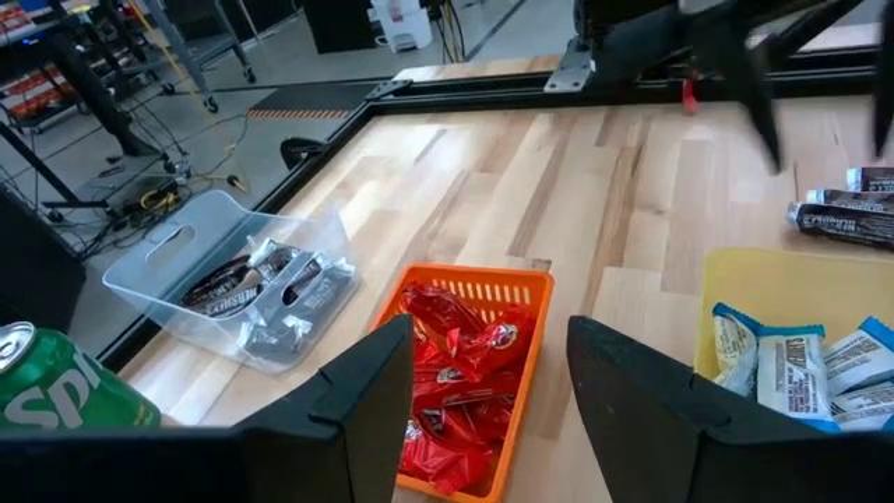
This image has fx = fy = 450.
<question>If a cursor that belongs on the red-wrapped candy bar at pixel (482, 354) sat on the dark brown candy bar at pixel (845, 224) instead, which way would it be off, left or right?</question>
<answer>right</answer>
<question>Would cropping away the right half of this picture keep the part of the yellow bin at pixel (789, 288) in view?</question>
<answer>no</answer>
<question>Because of the yellow bin at pixel (789, 288), which side of the frame is the risky lane, left or right?</question>
<answer>right</answer>
<question>The arm nudges the dark brown candy bar at pixel (845, 224) directly toward the red-wrapped candy bar at pixel (482, 354). In which image direction does the dark brown candy bar at pixel (845, 224) move, right or left?</question>
<answer>left</answer>
